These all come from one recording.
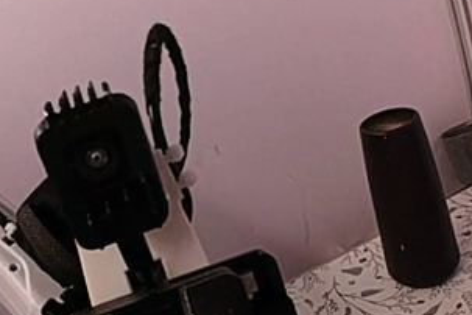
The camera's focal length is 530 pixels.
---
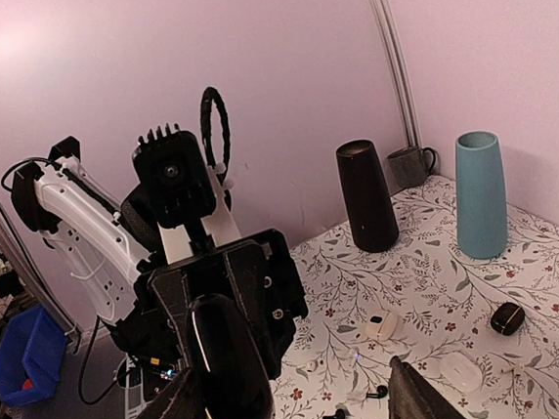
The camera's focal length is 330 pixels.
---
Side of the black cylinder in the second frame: right.
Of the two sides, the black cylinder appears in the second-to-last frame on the right.
